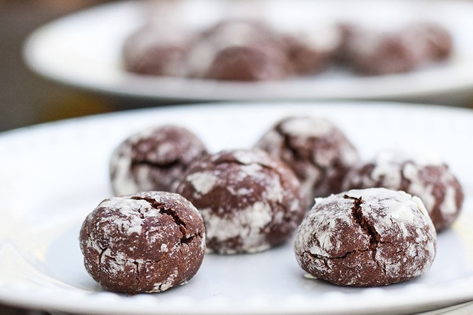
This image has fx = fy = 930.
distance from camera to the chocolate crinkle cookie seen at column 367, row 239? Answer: roughly 26.3 cm
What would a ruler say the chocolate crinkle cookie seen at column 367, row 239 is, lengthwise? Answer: roughly 4.0 cm
